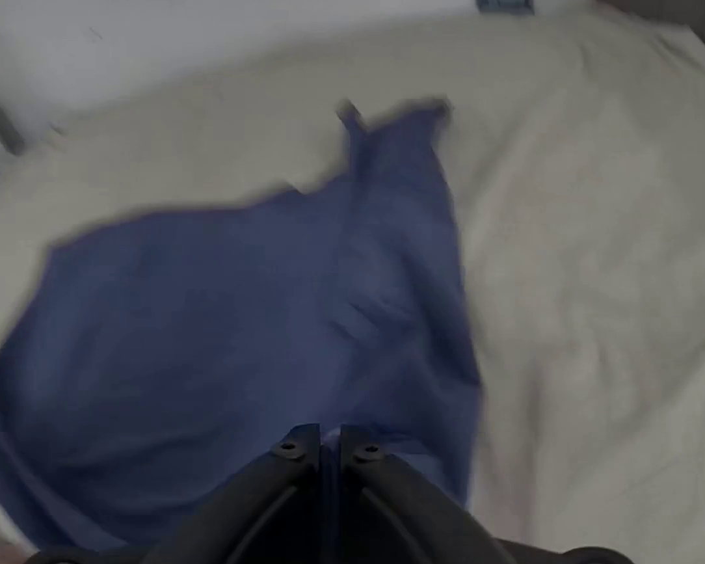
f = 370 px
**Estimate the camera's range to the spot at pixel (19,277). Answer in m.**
0.394 m

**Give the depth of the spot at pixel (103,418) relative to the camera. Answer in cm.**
24.3 cm

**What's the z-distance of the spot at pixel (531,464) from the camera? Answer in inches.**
7.4 in

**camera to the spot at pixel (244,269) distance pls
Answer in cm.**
31.4 cm

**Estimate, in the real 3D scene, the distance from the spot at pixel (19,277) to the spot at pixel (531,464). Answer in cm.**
63.6 cm

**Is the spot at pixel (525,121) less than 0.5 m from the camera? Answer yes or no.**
Yes

